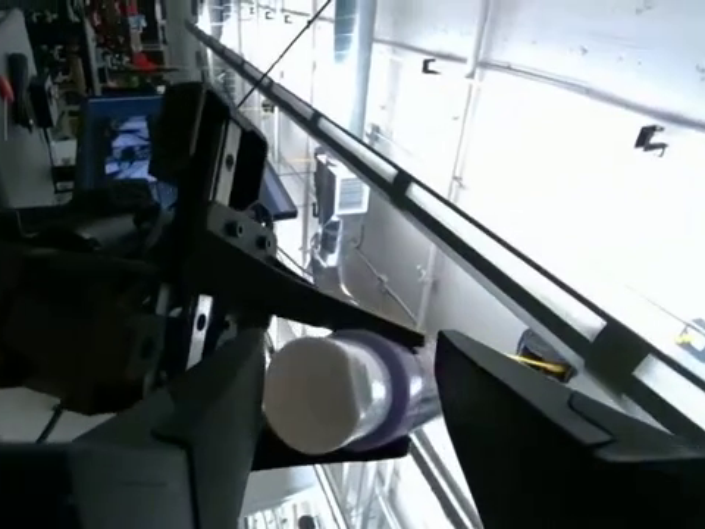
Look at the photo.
Report fingertip-to-white cap range. Measure in m. Answer: 0.014 m.
